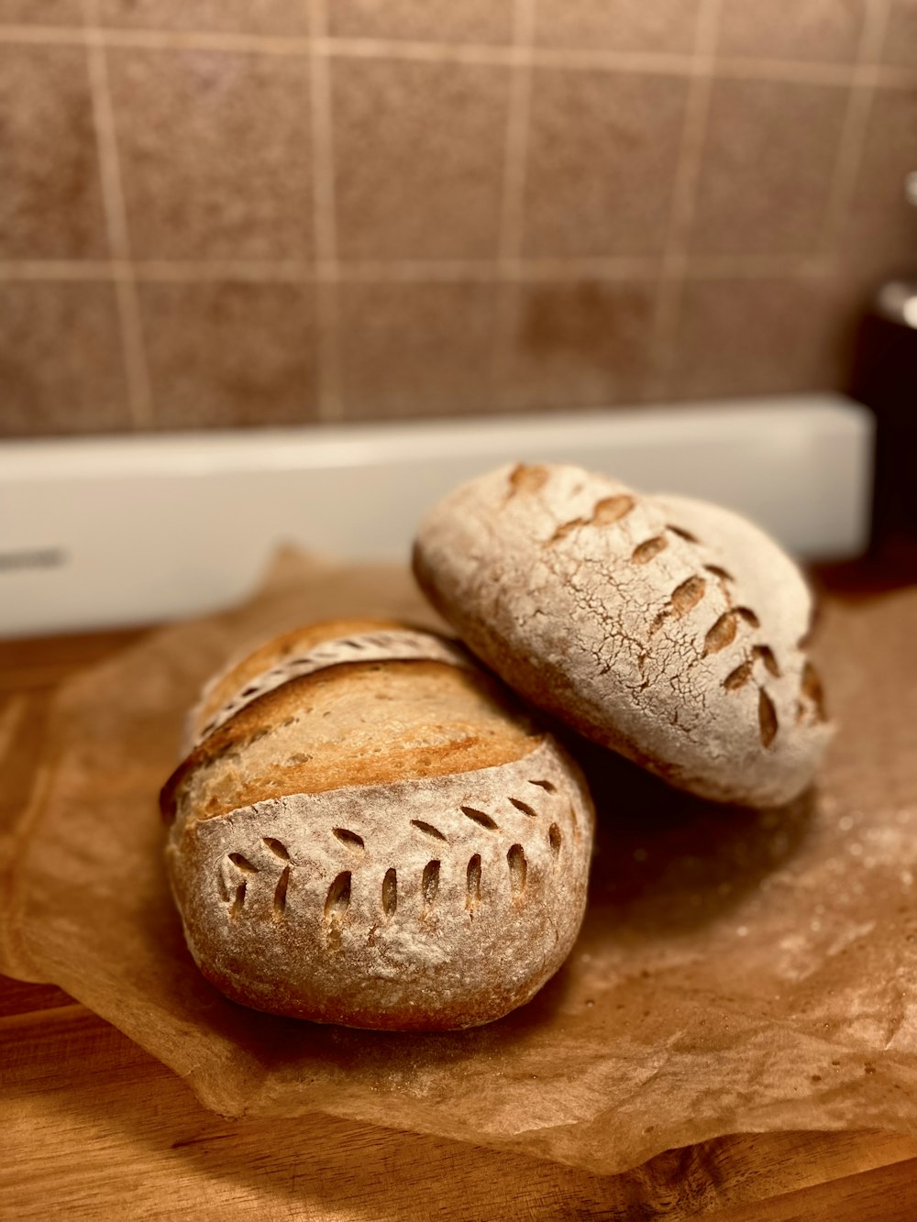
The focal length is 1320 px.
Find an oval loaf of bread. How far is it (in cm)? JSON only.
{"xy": [374, 832], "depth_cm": 50.1}
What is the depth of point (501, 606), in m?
0.557
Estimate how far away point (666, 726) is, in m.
0.540
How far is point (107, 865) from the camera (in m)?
0.597
